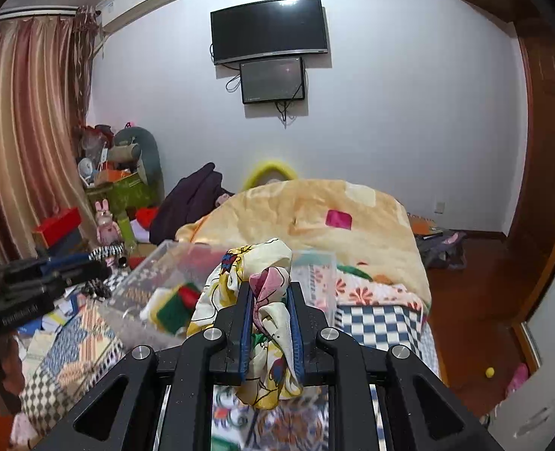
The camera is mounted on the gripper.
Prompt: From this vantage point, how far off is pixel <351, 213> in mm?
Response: Seen from the camera, pixel <351, 213> lies at a depth of 746 millimetres.

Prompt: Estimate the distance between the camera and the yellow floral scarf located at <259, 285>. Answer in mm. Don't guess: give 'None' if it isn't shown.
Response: The yellow floral scarf located at <259, 285> appears at a camera distance of 116 millimetres.

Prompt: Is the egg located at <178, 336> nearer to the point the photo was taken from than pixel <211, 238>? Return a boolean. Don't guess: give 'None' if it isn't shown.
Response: None

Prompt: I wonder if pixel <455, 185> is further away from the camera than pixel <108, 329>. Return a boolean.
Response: true

